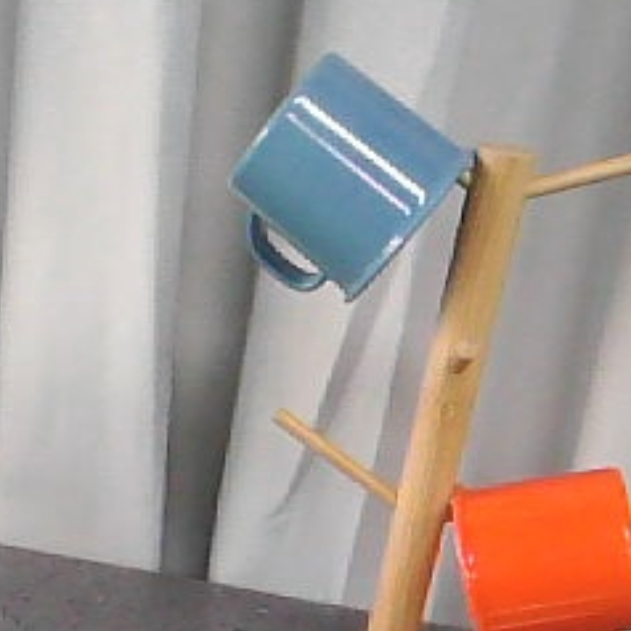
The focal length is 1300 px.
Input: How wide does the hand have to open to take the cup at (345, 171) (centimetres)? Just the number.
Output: 6.5
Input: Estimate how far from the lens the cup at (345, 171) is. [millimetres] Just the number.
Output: 471
